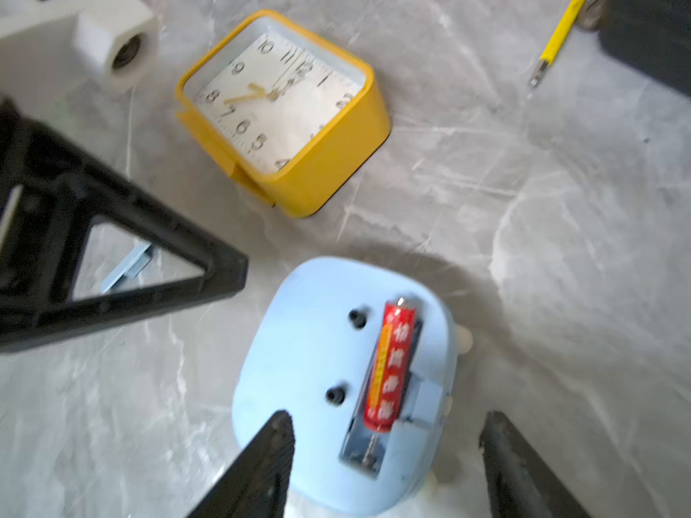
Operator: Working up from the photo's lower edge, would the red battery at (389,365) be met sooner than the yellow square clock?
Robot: Yes.
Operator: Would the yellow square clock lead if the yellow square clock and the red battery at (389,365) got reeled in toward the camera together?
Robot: No.
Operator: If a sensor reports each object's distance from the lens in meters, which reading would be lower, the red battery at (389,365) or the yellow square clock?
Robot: The red battery.
